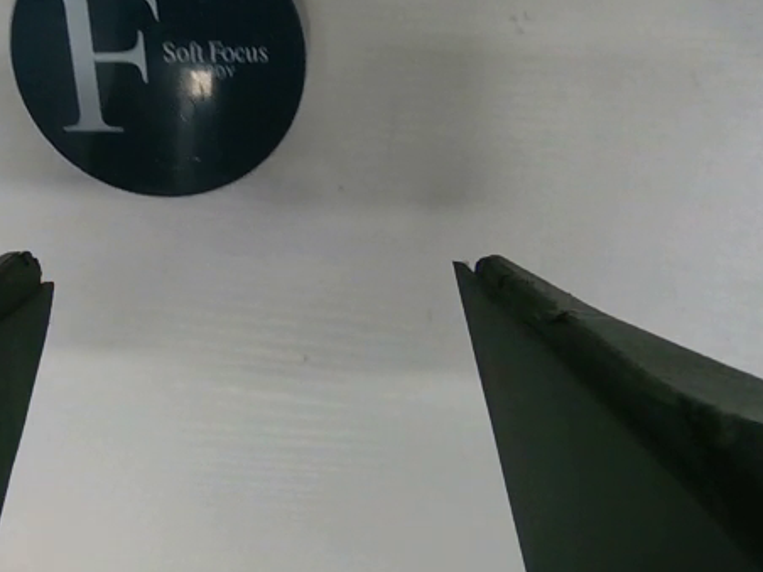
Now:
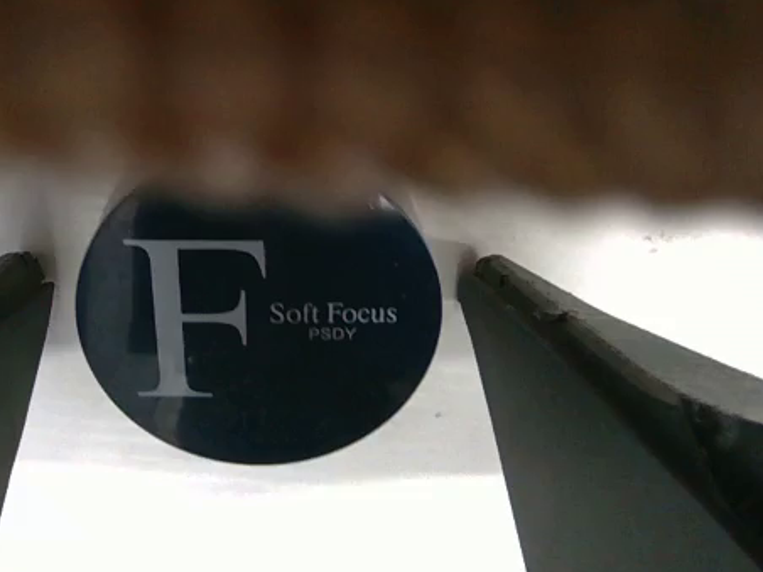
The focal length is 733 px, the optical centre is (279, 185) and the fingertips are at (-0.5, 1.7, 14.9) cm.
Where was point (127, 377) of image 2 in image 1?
[55, 114]
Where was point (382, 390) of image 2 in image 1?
[262, 128]
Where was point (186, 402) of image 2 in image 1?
[102, 136]
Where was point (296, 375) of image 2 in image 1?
[189, 111]
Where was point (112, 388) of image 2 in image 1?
[47, 128]
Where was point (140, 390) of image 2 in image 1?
[66, 125]
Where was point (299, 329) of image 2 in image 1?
[188, 67]
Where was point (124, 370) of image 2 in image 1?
[52, 108]
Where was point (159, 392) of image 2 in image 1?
[80, 127]
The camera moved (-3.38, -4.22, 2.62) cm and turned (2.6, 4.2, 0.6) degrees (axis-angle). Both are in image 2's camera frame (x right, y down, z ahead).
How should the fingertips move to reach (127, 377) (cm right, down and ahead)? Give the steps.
Match in image 1: (55, 114)
Lens distortion: small
With the camera's turn undone = (55, 114) rotated by (-2.6, -4.2, -0.6) degrees = (-5, 149)
Shift in y = 149 - 377 = -228 px
Pixels from centre = 149 - 185 = -36 px
Depth = (focal length * move down - pixels from centre * move ahead) / shift = (733 * (-4.22) - (-36) * 2.62) / (-228) = (-3093.26 - (-94.32)) / (-228) = -2998.94 / (-228) = 13.2 cm
Right of the camera = (x - centre x) * depth / focal length = (127 - 279) * 13.2 / 733 = -2.7 cm
Down from the camera = (y - centre y) * depth / focal length = (377 - 185) * 13.2 / 733 = 3.5 cm
Offset = (right, down, depth) - fingertips = (-2.7, 3.5, 13.2) - (-0.5, 1.7, 14.9) = (-2.2, 1.8, -1.7) cm
Would the fingertips close on that exact spot? maybe
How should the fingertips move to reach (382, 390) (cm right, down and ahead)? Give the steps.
Match in image 1: (262, 128)
Lens distortion: small
With the camera's turn undone = (262, 128) rotated by (-2.6, -4.2, -0.6) degrees = (208, 162)
Shift in y = 162 - 390 = -228 px
Pixels from centre = 162 - 185 = -23 px
Depth = (focal length * move down - pixels from centre * move ahead) / shift = (733 * (-4.22) - (-23) * 2.62) / (-228) = (-3093.26 - (-60.26)) / (-228) = -3033 / (-228) = 13.3 cm
Right of the camera = (x - centre x) * depth / focal length = (382 - 279) * 13.3 / 733 = 1.9 cm
Down from the camera = (y - centre y) * depth / focal length = (390 - 185) * 13.3 / 733 = 3.7 cm
Offset = (right, down, depth) - fingertips = (1.9, 3.7, 13.3) - (-0.5, 1.7, 14.9) = (2.4, 2.0, -1.6) cm
Would the fingertips close on that exact spot? maybe
